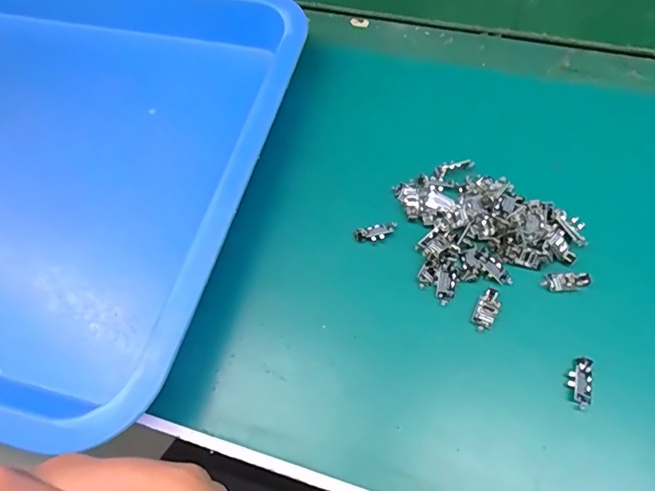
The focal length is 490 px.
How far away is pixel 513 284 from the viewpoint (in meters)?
0.28

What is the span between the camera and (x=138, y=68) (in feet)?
1.32

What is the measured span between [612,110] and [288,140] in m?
0.23

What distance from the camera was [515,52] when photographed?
0.38 m

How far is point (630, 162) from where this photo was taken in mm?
326

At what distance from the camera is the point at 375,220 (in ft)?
1.03

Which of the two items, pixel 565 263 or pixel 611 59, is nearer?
pixel 565 263

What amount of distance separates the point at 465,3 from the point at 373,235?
233 millimetres

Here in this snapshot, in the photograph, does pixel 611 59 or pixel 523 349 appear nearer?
pixel 523 349

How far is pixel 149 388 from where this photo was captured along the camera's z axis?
236 mm

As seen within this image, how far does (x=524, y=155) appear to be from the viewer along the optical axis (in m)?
0.33

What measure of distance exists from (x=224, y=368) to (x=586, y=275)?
0.708ft

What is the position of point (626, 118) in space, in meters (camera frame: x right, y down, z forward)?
(0.211, -0.089, 0.342)

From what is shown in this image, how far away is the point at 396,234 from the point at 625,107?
0.20 m

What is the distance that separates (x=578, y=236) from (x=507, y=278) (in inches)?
2.00

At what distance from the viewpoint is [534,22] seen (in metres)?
0.40

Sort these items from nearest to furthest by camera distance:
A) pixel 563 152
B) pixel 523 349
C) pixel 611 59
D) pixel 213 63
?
1. pixel 523 349
2. pixel 563 152
3. pixel 611 59
4. pixel 213 63

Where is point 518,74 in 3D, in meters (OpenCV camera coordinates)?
(0.144, -0.129, 0.366)

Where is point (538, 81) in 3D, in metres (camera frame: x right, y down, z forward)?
(0.157, -0.122, 0.361)

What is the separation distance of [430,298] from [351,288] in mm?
47

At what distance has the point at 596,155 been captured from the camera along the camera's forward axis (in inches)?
13.02

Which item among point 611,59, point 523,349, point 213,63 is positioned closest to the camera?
point 523,349
